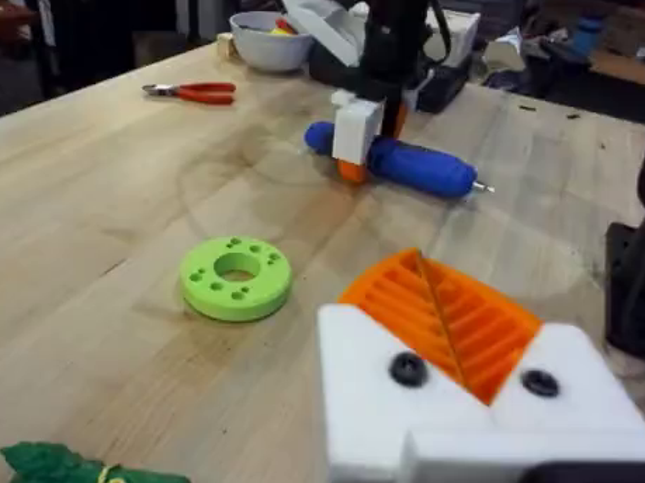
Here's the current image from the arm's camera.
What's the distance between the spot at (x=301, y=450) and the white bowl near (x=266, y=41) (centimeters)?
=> 66.9cm
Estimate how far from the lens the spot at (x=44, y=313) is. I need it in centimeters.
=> 36.9cm
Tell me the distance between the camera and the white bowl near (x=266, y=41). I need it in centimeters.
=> 80.6cm
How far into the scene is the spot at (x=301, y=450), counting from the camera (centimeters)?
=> 31.0cm
